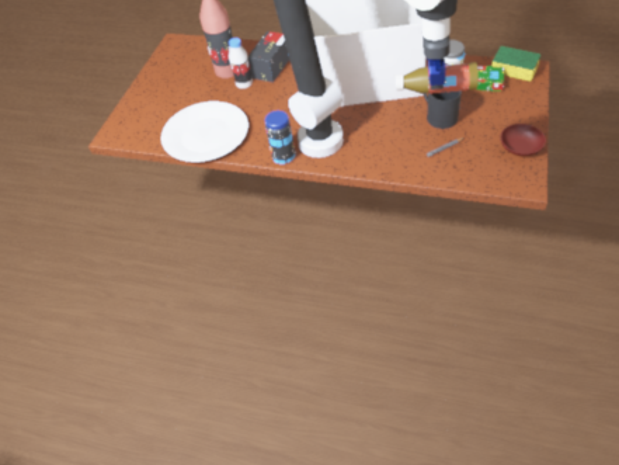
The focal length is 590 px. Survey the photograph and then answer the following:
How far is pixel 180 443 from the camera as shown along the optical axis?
1722 mm

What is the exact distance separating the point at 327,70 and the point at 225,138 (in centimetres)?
32.3

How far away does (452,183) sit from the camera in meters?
1.387

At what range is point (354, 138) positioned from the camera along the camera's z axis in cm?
151.6

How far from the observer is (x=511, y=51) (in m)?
1.606

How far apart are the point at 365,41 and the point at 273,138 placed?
338 mm

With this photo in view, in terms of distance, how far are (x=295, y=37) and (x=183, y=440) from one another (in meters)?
1.175

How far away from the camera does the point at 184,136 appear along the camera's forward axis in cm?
158.2

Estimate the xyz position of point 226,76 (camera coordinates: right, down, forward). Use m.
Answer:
(-0.244, -0.461, 1.727)

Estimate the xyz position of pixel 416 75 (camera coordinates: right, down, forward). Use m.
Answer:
(0.196, -0.288, 1.064)

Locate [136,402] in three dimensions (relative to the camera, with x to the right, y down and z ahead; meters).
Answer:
(-0.526, 0.517, 1.814)

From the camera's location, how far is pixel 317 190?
2.269 meters

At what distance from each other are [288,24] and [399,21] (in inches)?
19.99

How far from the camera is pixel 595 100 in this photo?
2.416 meters

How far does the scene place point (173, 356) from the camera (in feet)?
6.224

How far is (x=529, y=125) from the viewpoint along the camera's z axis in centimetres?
143.6
